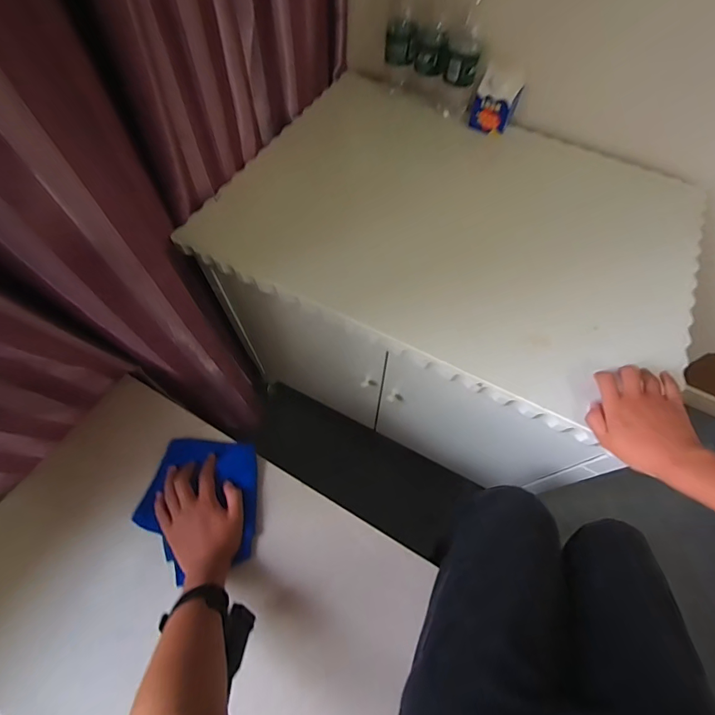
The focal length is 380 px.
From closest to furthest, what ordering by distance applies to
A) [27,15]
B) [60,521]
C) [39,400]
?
[27,15]
[39,400]
[60,521]

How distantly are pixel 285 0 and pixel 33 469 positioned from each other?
0.85 m

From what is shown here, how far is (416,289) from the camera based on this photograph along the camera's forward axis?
785 millimetres

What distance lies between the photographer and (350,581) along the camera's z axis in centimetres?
55.5

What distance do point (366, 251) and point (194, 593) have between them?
2.034 feet

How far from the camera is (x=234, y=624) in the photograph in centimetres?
47.0

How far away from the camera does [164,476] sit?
0.59m

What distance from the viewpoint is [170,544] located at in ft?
1.81

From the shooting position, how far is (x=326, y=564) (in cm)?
56.0

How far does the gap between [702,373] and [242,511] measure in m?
1.24

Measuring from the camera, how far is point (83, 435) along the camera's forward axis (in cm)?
65.1

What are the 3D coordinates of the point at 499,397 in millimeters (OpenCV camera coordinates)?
(196, 53, 518)

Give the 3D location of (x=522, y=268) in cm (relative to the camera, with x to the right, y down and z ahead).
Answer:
(33.5, -18.3, 75.1)

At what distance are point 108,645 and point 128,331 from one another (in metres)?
0.46

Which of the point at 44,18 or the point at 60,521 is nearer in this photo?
the point at 44,18

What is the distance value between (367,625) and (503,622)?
0.18 m

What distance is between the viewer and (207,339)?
67.7 centimetres

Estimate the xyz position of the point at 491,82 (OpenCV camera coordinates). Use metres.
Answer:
(0.253, -0.516, 0.679)

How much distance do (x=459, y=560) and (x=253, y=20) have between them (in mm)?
904

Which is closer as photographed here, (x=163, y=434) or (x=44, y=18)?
(x=44, y=18)

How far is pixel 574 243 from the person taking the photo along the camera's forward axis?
0.72 metres

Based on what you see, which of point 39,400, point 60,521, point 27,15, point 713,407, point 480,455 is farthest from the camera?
point 713,407

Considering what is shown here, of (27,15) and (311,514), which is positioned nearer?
(27,15)
